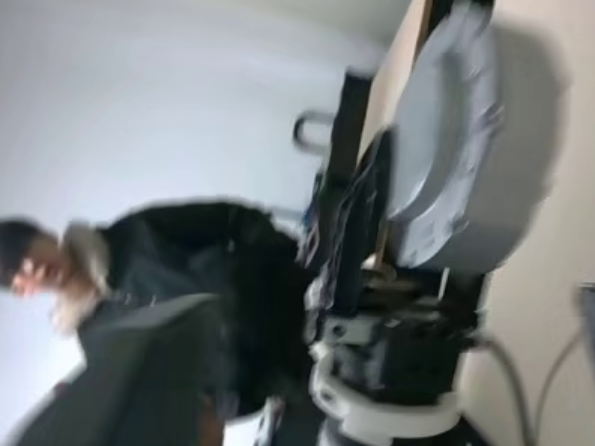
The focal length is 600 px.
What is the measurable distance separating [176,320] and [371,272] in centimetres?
15.0

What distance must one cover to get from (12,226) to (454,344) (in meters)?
1.206

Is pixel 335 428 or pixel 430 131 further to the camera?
pixel 335 428

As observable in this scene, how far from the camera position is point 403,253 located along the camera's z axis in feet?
0.722

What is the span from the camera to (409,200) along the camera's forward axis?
0.204 meters

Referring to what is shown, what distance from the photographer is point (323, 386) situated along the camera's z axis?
0.251 metres

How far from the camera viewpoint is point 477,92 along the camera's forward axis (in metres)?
0.178

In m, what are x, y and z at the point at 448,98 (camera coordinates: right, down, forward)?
(0.048, -0.039, 0.187)

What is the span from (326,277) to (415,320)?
0.045 meters

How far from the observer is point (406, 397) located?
0.729 ft

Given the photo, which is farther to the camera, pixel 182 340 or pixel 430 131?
pixel 430 131

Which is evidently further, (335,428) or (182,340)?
(335,428)

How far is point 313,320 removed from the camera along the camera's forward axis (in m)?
0.259

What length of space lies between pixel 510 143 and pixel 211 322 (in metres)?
0.108

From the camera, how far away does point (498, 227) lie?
7.06 inches

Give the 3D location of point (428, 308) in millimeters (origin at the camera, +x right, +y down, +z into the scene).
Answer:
(50, 33, 221)

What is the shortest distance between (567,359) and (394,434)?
0.143 metres

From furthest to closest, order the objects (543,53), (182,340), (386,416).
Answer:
1. (386,416)
2. (543,53)
3. (182,340)

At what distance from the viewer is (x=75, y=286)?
1289 millimetres

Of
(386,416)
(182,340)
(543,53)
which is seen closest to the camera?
(182,340)

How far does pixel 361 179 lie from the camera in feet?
0.801

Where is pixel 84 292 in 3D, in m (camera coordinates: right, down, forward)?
(-0.456, 0.150, 1.292)
